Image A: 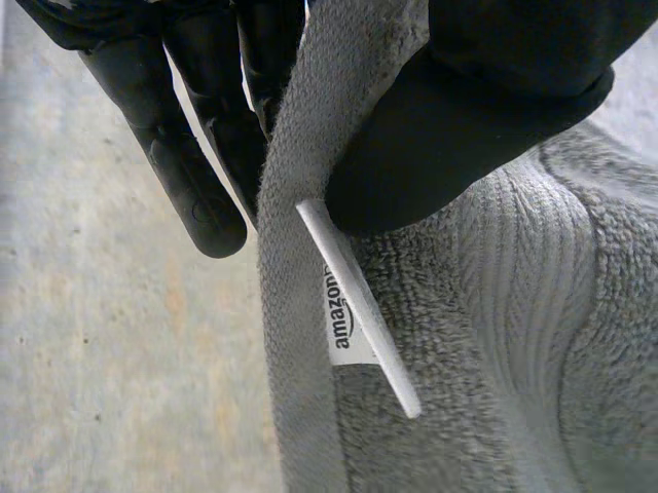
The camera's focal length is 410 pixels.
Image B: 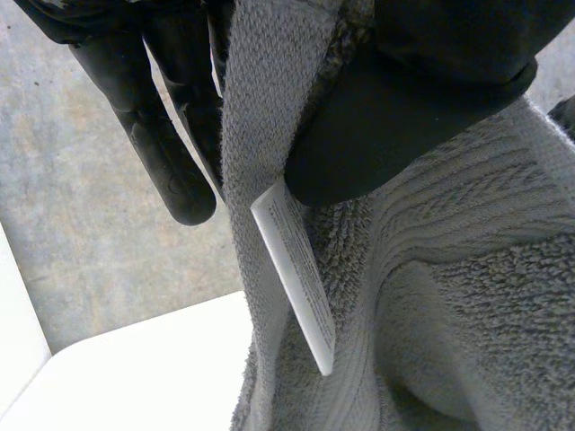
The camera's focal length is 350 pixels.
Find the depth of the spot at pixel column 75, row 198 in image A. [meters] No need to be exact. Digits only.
0.54
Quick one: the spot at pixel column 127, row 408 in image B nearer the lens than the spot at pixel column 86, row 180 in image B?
Yep.
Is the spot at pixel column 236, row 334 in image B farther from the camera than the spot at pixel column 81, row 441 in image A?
Yep.
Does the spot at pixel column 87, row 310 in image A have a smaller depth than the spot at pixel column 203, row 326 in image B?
Yep.
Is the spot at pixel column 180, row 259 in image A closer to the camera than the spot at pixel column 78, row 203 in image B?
Yep.
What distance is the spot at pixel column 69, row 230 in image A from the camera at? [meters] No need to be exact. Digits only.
0.52
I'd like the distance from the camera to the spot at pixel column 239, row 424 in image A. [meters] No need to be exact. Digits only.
0.48
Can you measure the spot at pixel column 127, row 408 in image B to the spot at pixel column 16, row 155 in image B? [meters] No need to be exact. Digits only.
0.47
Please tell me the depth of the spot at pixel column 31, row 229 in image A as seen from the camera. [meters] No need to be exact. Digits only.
0.52
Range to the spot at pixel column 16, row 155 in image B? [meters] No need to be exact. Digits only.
0.61
